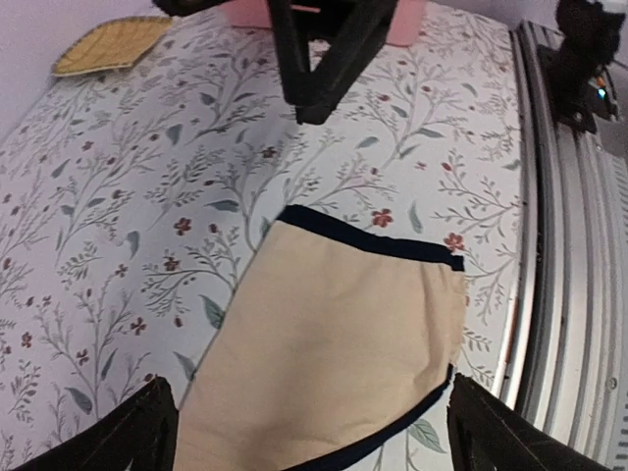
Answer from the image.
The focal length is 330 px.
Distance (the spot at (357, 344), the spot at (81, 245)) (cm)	26.5
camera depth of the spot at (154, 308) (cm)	24.0
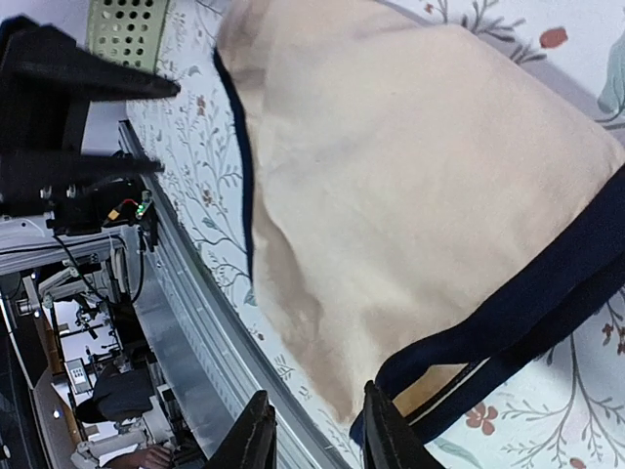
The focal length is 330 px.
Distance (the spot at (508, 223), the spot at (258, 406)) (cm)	9.1
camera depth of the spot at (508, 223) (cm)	9.2
